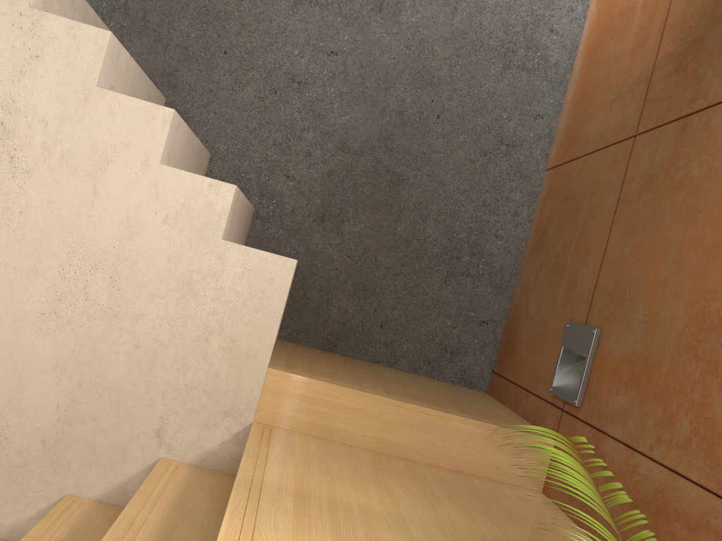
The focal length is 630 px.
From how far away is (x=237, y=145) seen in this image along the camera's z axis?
2.79 m

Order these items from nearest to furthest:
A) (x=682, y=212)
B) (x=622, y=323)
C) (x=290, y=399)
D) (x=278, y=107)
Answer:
(x=682, y=212) → (x=622, y=323) → (x=290, y=399) → (x=278, y=107)

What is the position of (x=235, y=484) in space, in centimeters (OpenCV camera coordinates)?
(-29, 49, 144)

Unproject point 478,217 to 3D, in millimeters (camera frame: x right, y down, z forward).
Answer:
(545, -247, 2902)

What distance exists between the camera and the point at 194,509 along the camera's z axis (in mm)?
1675

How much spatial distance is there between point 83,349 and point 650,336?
66.6 inches

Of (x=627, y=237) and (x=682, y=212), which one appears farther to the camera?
(x=627, y=237)

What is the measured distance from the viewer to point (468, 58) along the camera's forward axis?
9.49ft

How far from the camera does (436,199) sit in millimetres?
2883

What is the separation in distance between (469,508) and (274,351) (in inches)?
39.3

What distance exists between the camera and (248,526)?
124 cm

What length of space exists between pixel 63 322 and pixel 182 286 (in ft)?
1.26

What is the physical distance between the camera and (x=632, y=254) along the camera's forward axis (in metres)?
1.95

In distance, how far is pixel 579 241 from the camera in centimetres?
236

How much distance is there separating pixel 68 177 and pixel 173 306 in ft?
1.70

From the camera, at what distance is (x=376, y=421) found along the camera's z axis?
206cm

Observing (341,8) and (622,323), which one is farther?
(341,8)

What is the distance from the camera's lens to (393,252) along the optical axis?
286 centimetres

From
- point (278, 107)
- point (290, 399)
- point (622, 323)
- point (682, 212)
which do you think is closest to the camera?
point (682, 212)

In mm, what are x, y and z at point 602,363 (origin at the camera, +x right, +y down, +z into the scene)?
(753, 291, 1950)

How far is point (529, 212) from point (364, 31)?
44.4 inches

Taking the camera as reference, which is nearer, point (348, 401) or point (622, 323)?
point (622, 323)

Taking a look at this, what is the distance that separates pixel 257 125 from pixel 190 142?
0.54 metres
